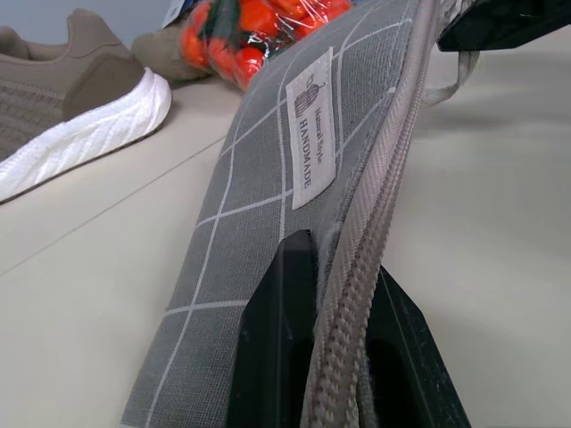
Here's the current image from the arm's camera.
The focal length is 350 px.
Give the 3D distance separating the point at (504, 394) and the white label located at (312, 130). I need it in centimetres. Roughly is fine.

Roughly 9 centimetres.

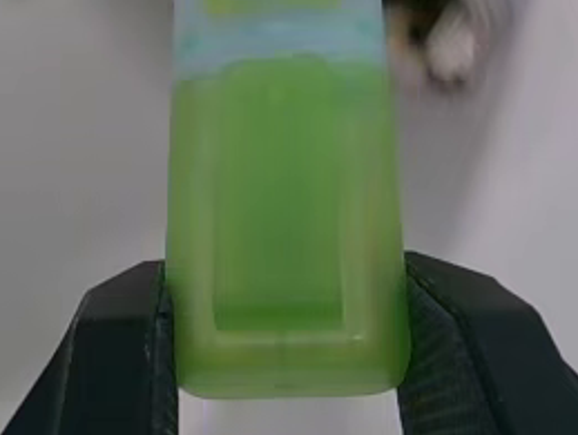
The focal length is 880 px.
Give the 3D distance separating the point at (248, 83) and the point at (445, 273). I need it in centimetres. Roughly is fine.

Roughly 3 centimetres.

